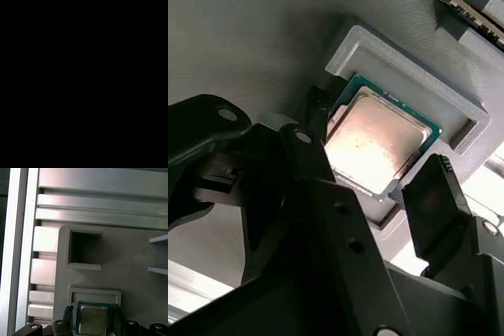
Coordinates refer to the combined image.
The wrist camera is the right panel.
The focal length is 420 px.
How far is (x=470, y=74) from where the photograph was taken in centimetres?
14.7

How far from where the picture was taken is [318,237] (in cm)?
7.9

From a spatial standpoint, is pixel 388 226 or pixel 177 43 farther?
pixel 388 226

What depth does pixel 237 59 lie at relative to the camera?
14.6 centimetres

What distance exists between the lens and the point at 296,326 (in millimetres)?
67

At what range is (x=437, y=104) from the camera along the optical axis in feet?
0.468

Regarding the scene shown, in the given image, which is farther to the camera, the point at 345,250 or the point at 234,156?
the point at 234,156

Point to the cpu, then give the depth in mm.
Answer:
(379, 133), 144 mm

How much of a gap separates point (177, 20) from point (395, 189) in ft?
0.320

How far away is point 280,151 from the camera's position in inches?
4.20

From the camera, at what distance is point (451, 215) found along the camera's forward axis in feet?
0.411

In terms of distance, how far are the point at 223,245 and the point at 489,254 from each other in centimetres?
12.3

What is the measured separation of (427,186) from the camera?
0.465 ft

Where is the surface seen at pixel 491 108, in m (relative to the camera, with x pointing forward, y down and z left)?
(0.154, -0.022, -0.058)

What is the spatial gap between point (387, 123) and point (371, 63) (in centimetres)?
2.1

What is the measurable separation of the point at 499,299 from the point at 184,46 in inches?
4.92

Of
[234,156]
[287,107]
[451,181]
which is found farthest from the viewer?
[287,107]

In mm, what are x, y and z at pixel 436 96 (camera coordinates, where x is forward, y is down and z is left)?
(141, -24, -34)
